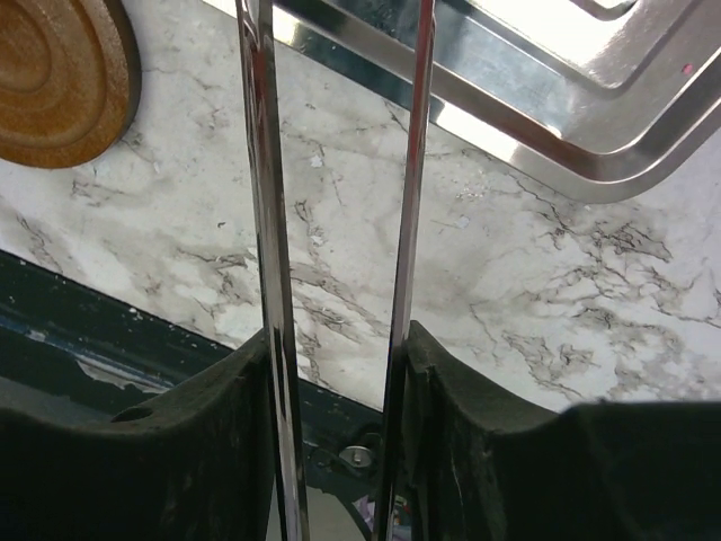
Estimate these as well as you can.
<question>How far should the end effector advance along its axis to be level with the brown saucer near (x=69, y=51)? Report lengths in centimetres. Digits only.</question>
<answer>11.1</answer>
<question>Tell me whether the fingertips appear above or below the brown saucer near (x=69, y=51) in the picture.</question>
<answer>below</answer>
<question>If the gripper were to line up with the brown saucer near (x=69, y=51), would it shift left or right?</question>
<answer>left</answer>
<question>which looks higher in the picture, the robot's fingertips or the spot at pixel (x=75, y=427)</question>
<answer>the robot's fingertips</answer>
